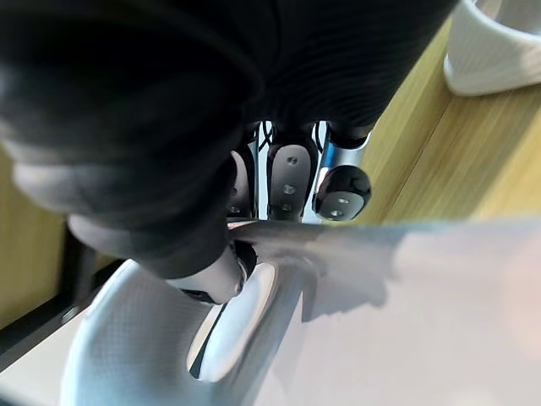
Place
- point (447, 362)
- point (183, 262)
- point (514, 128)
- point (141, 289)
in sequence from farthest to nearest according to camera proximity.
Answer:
point (514, 128)
point (447, 362)
point (141, 289)
point (183, 262)

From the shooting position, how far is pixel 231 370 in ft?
0.432

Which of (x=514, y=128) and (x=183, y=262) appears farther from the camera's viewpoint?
(x=514, y=128)

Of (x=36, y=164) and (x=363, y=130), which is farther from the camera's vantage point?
(x=363, y=130)

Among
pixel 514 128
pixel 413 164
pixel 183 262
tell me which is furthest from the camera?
pixel 413 164

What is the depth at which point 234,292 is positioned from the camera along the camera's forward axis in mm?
102

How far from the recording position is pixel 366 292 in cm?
14.7

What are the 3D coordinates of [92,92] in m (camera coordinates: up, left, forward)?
(0.017, 0.025, 0.037)

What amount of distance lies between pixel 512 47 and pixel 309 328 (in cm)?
21.4

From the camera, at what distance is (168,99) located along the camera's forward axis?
4.3cm

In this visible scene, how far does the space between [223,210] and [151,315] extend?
2.34 inches

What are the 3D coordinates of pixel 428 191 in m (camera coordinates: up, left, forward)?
(0.021, -0.159, 0.247)

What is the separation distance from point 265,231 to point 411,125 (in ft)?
0.870

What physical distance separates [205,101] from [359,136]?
0.215 feet

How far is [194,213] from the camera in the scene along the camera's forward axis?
0.199 ft

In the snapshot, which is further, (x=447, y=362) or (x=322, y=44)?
(x=447, y=362)

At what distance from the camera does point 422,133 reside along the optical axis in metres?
0.292

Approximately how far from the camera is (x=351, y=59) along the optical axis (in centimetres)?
5.1

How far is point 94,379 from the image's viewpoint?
0.307 ft

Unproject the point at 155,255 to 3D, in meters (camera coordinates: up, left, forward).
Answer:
(-0.010, 0.026, 0.063)

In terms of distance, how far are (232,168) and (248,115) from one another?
0.016 meters

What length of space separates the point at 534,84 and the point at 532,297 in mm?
128

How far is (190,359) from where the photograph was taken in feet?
0.419
